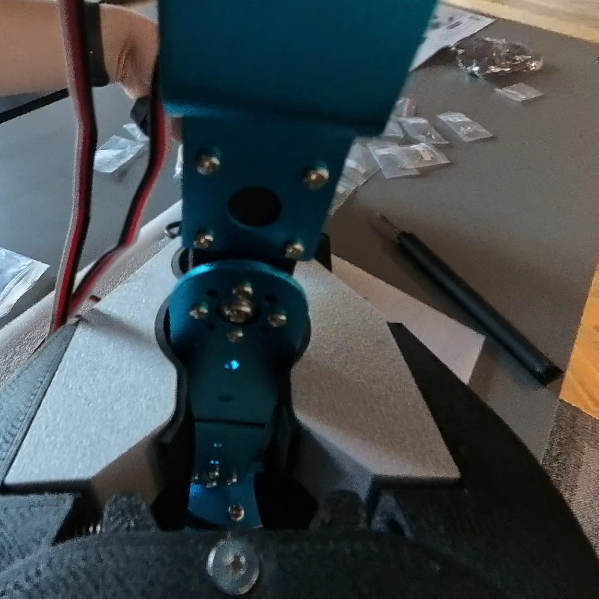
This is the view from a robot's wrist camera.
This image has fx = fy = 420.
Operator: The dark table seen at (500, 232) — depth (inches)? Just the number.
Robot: 17.3
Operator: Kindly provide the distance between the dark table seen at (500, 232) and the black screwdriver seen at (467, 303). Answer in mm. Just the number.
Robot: 123
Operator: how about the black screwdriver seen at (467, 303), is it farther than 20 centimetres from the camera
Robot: Yep
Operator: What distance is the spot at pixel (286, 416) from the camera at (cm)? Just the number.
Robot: 7.6
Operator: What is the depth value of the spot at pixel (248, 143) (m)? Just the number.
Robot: 0.058
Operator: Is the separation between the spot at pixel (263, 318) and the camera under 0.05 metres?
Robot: Nope
